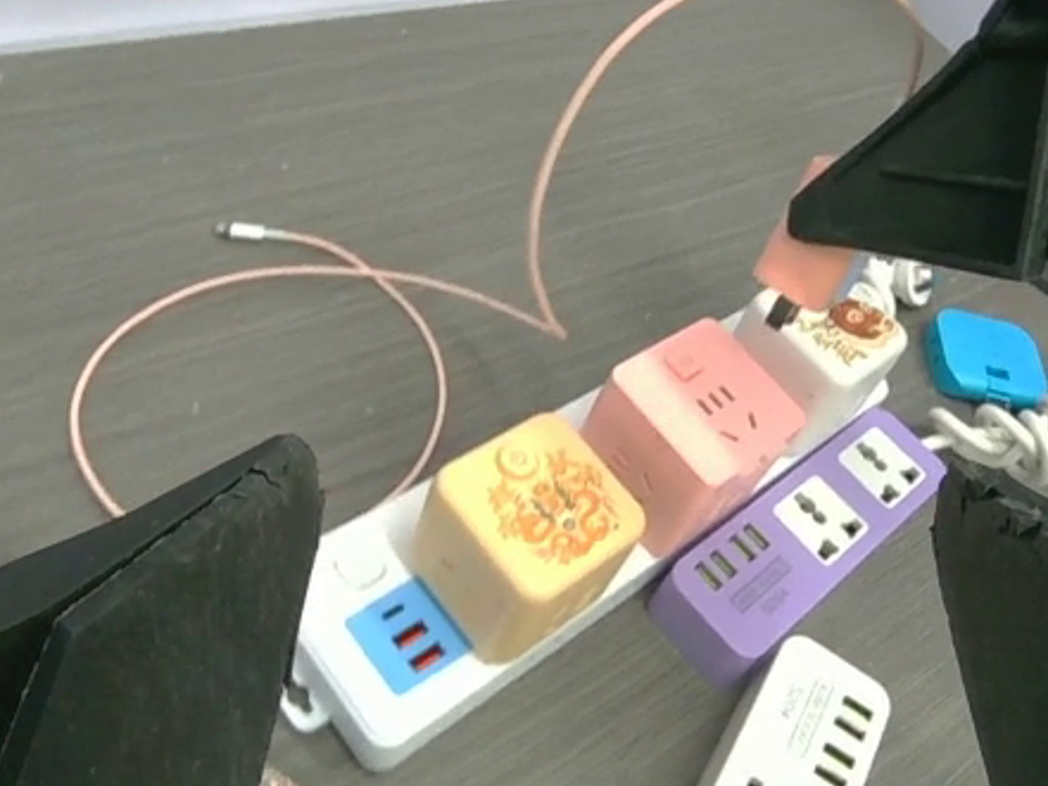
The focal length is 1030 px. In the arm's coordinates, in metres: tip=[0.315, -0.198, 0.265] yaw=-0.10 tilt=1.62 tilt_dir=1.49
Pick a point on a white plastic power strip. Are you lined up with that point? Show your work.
White plastic power strip: pixel (336, 694)
Where the gripper would land if lowered straight down: below the image
Offset right in the image ≈ -0.037 m
Offset up in the image ≈ 0.062 m
Image right, in the arm's axes = (cos(yaw), sin(yaw)) = (cos(-0.10), sin(-0.10)) = (0.995, -0.100)
Image up, in the arm's axes = (-sin(yaw), cos(yaw)) = (0.100, 0.995)
Move = offset right · image right + offset up · image up = -0.037 · (0.995, -0.100) + 0.062 · (0.100, 0.995) = (-0.031, 0.065) m
Goal = tip + move = (0.315, -0.198) + (-0.031, 0.065) = (0.284, -0.133) m
Length of the move = √((-0.031)² + 0.065²) = 0.072 m
Lined up (within 0.02 m)? 0.072 ≥ 0.02, so no
